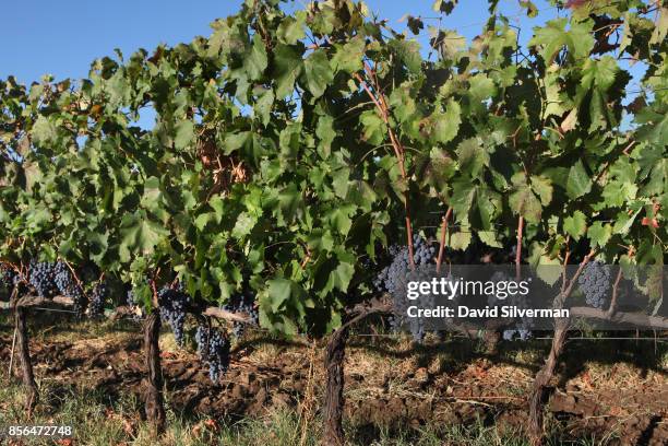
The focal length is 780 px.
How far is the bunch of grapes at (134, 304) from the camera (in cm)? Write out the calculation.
Edge pixels: (127, 288), (142, 320)
Actual size ≈ 21.9 cm
Size in the image = √((142 − 127)² + (320 − 288)²) = 35 px
Depth = focal length × actual size / size in the image = 780 × 21.9 / 35 = 488.1 cm
